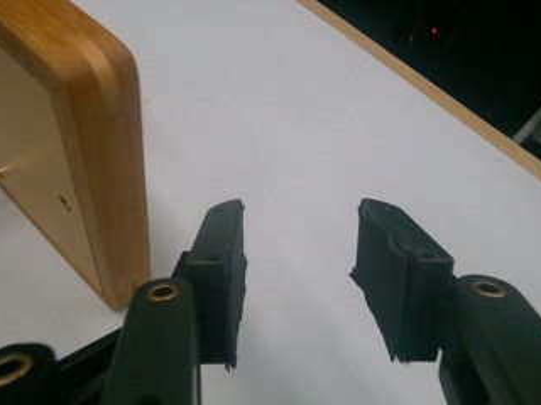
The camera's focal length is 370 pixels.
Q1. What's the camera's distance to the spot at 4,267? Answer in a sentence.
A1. The spot at 4,267 is at a depth of 16.5 cm.

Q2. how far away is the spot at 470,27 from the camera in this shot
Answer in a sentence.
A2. The camera is separated from the spot at 470,27 by 135.7 cm.

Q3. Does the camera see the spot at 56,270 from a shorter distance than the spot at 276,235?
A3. yes

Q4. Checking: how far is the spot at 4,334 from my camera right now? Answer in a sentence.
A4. The camera is separated from the spot at 4,334 by 14.8 cm.

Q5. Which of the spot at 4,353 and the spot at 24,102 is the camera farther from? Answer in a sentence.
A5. Ranking the spot at 4,353 and the spot at 24,102 by depth, the farther comes out as the spot at 24,102.

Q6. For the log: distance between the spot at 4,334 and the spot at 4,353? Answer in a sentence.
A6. The vector from the spot at 4,334 to the spot at 4,353 has a length of 11.8 cm.

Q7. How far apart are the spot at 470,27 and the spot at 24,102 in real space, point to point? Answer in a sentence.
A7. Taking depth into account, the spot at 470,27 and the spot at 24,102 are 162.9 cm apart.

